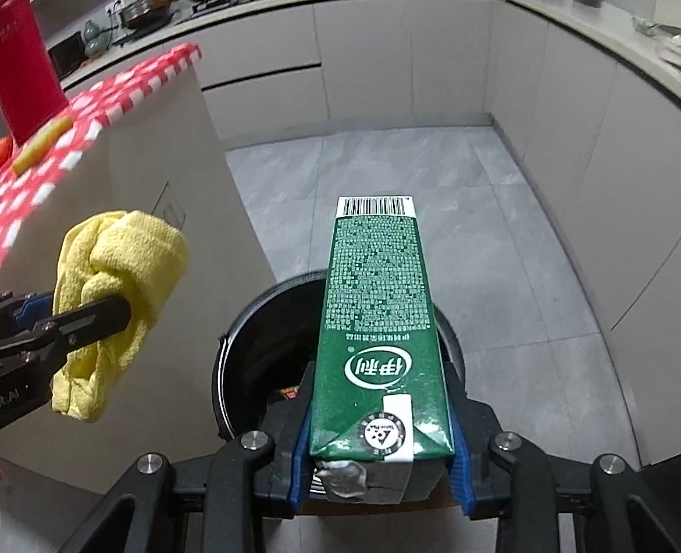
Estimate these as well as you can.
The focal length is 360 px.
**How far from the camera would you say the round black trash bin @ [253, 339] is (m)? Answer in JSON.**
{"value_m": 0.388}

**Quick one: depth of the tall green cardboard milk carton @ [378, 339] (m)? Answer in JSON.**
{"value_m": 0.103}

**Could you estimate how far the surface at [595, 127] is from the camera (m)? Answer in JSON.**
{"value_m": 0.795}

